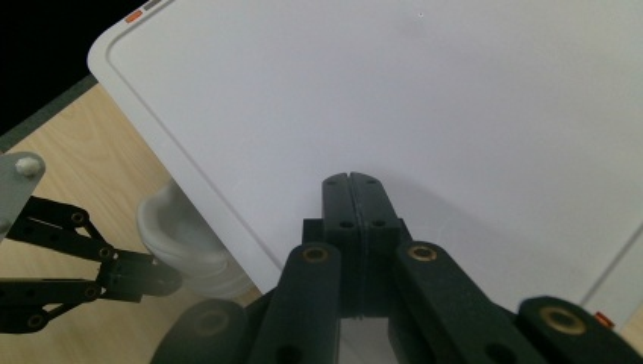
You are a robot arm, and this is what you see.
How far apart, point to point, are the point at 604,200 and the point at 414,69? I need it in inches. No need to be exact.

3 in.

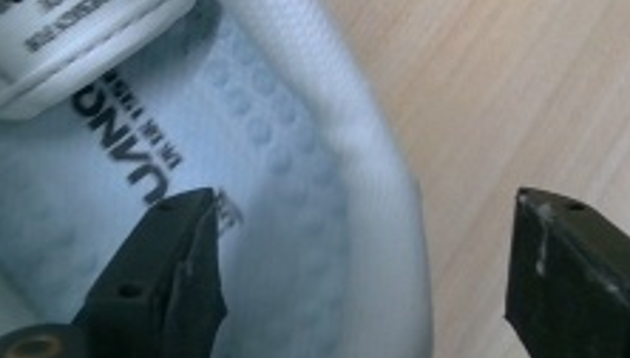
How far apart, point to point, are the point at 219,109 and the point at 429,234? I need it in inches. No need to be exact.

3 in.

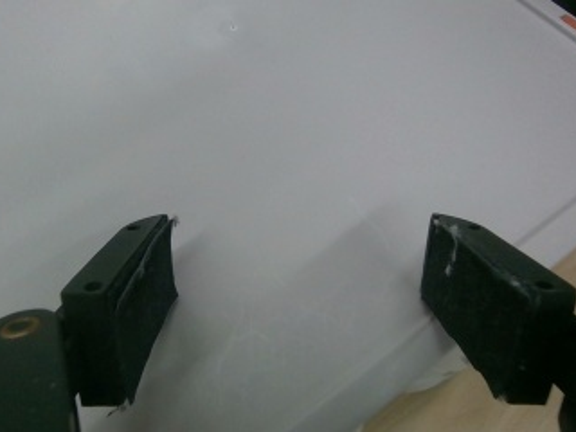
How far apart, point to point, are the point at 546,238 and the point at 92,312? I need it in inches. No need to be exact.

4 in.

